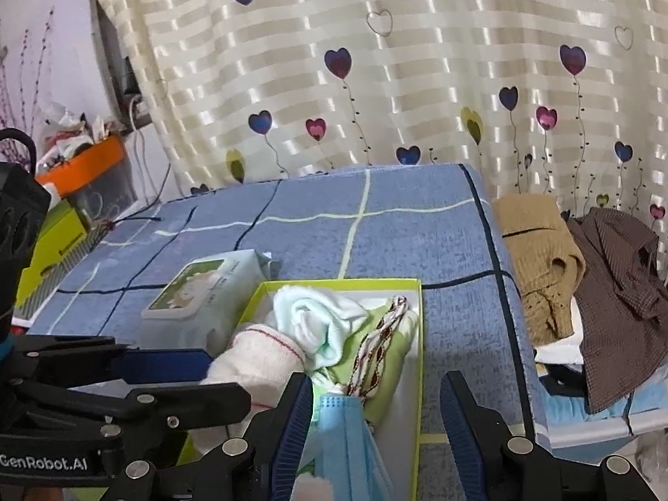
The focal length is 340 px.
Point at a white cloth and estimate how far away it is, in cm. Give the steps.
Position in the image: (318, 319)
Edge pixels: (274, 297), (345, 342)
Apparent span = √((345 - 274)² + (342 - 297)²) = 84 px
Actual span ≈ 6.1 cm
Depth = focal length × actual span / apparent span = 340 × 6.1 / 84 = 24.7 cm
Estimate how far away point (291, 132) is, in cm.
59.5
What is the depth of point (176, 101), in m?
0.55
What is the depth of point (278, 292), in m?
0.24
